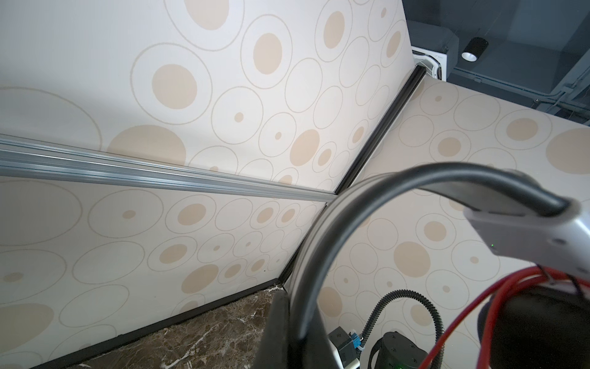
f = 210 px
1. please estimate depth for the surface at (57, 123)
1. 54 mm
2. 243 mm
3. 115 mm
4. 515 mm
2.
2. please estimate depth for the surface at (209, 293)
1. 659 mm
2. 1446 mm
1.
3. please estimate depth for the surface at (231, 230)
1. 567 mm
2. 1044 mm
1.
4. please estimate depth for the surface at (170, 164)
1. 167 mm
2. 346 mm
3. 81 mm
2.
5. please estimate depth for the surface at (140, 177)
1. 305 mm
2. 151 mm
1.
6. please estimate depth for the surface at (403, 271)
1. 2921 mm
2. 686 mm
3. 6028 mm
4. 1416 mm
2.
